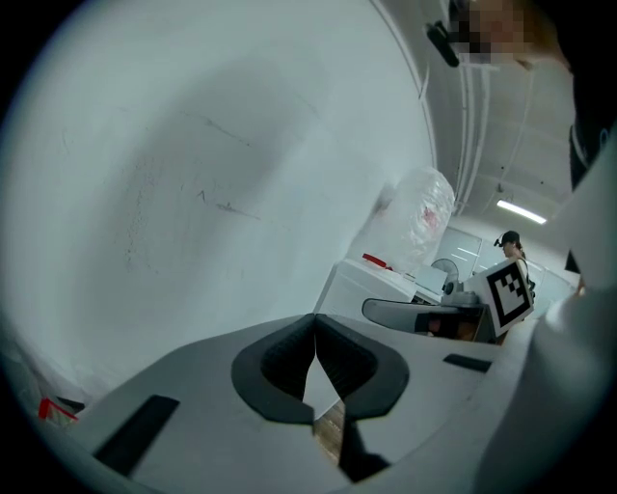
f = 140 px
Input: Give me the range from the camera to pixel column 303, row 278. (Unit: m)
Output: I'd estimate 0.47m.
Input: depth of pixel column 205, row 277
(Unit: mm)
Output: Estimated at 272mm.
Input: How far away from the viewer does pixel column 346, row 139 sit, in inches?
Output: The depth is 15in.
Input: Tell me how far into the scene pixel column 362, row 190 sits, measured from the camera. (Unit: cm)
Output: The depth is 50cm.
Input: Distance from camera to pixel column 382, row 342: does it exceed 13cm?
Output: no
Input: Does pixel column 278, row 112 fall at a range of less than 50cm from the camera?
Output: yes
